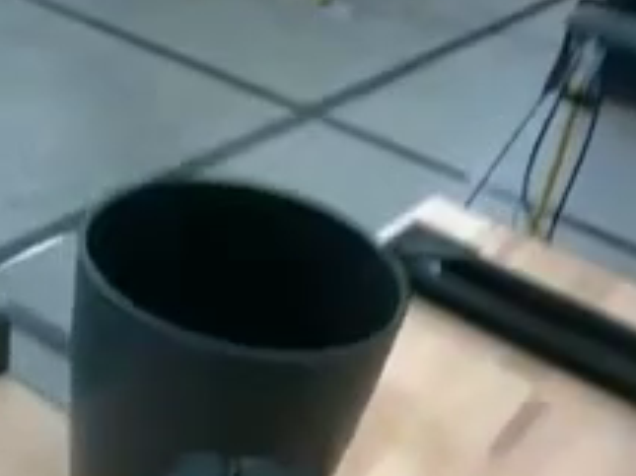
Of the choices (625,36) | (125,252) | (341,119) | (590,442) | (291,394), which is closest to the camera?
(291,394)

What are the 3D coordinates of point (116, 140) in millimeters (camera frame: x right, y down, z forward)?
(-600, -289, 2819)

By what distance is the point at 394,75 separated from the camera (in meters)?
3.765

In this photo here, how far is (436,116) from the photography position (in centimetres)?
349.0

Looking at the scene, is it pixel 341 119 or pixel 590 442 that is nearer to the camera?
pixel 590 442

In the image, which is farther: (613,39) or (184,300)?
(613,39)

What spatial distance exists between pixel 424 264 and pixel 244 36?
3122 mm

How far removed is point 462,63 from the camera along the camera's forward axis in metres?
4.056

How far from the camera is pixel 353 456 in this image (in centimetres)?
59.2

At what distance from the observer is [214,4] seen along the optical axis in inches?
159.94

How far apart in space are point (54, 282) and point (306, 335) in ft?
6.437

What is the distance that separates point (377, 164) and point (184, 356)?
9.433ft

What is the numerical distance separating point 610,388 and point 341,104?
9.054 ft

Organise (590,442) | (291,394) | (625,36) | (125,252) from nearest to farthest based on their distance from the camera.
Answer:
(291,394) < (125,252) < (590,442) < (625,36)

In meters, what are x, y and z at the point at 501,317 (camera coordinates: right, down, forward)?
(0.134, 0.062, 0.755)

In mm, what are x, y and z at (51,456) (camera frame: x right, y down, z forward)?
(-94, 77, 323)

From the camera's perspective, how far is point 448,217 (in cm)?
90.0

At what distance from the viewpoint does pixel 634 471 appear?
649 mm

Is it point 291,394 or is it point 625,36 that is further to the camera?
point 625,36

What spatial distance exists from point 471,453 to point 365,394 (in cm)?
43.1

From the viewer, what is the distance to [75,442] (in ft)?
0.760

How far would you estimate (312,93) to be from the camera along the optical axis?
3.447 meters

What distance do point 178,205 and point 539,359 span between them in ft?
1.784
